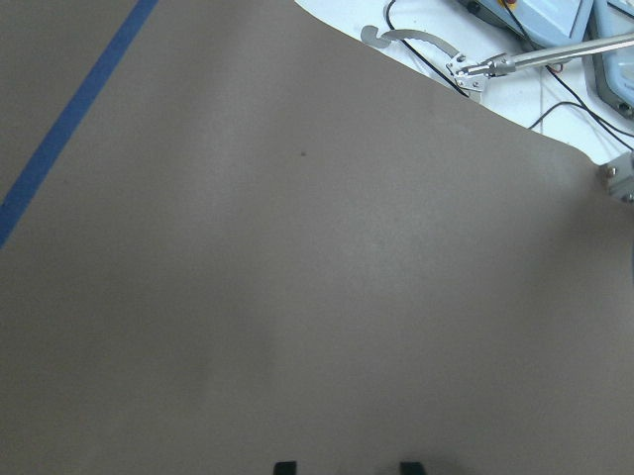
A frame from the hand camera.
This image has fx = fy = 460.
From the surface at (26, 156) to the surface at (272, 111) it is 14 centimetres.
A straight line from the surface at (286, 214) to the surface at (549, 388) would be 19 centimetres long.
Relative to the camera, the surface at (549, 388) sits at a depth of 28 centimetres.
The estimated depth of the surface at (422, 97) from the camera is 34 centimetres.
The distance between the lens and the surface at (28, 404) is 18 centimetres.
